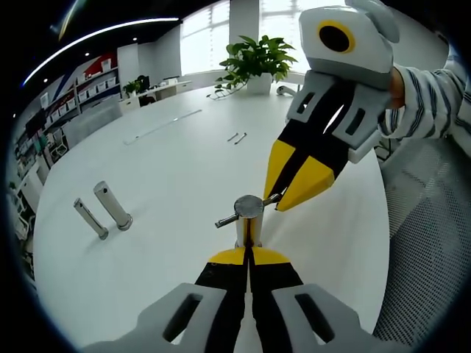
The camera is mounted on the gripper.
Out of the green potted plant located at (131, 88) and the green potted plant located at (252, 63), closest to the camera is the green potted plant located at (252, 63).
